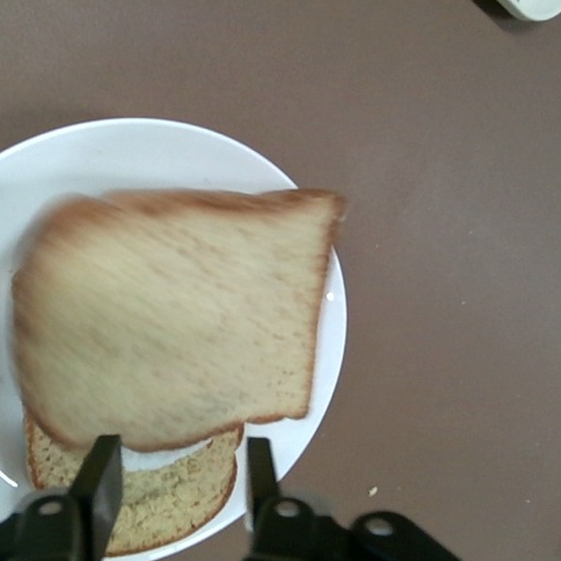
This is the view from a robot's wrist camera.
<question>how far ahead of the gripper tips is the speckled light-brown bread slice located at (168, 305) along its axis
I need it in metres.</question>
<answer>0.054</answer>
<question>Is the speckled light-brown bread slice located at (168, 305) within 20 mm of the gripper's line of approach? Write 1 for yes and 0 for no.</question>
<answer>0</answer>
